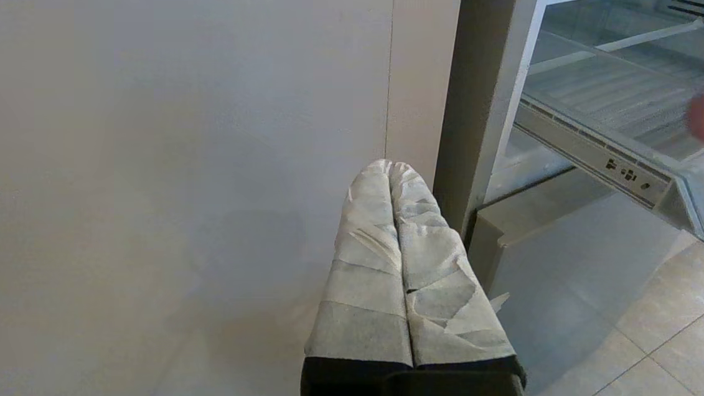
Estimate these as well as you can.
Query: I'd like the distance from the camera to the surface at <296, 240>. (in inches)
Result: 14.5
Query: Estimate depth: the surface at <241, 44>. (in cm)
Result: 24.9
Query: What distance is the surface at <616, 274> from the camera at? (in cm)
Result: 76.1
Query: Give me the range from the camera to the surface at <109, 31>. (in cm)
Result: 20.9
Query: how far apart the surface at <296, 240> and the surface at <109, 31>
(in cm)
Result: 21.4
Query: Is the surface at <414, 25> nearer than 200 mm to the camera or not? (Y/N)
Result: N.
